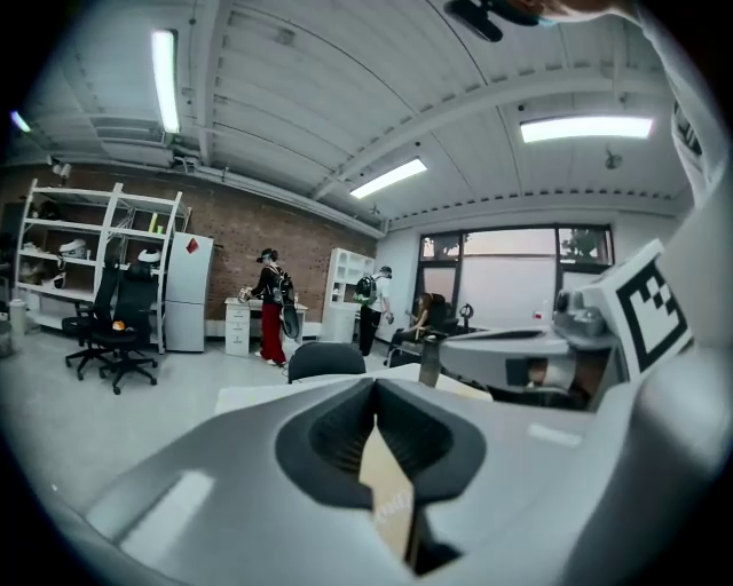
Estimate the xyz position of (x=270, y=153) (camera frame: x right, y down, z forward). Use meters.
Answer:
(-1.448, -2.002, 1.861)

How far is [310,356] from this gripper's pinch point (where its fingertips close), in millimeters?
877

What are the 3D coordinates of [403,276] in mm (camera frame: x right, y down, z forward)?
(659, -378, 3639)

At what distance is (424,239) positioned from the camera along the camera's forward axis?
11.904 ft

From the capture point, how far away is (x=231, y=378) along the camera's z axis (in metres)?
1.45

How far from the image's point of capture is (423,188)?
247.4cm

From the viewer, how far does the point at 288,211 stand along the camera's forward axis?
279.8 cm

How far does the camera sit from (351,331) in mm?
3190

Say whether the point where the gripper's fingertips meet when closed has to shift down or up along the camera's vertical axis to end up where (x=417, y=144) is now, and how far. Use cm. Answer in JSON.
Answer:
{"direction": "up", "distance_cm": 177.7}

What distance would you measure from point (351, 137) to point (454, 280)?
2.79 m

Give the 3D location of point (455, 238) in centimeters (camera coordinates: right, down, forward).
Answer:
(161.0, -108.8, 312.3)

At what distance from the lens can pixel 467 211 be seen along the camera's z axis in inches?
102.57

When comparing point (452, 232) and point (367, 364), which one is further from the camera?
point (452, 232)

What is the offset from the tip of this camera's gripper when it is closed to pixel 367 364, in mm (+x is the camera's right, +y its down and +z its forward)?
(-94, 1034, 2453)

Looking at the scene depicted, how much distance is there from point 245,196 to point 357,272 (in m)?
2.55

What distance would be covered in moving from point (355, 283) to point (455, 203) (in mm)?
2472

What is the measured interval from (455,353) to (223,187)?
3574mm

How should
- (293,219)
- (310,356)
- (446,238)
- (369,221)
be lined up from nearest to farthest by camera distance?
(310,356)
(293,219)
(446,238)
(369,221)

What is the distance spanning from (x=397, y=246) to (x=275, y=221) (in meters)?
2.55

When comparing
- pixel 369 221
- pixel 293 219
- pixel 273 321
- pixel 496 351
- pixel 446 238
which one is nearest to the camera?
pixel 496 351

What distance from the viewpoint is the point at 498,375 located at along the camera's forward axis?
101 millimetres

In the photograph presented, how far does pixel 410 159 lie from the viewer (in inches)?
60.71

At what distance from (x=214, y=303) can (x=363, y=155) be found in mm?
3023

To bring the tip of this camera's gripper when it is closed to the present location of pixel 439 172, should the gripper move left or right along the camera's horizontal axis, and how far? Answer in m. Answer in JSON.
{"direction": "right", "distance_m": 0.910}

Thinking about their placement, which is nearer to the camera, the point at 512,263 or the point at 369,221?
the point at 512,263

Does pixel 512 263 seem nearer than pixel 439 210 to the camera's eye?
Yes

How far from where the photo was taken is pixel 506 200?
2128 millimetres
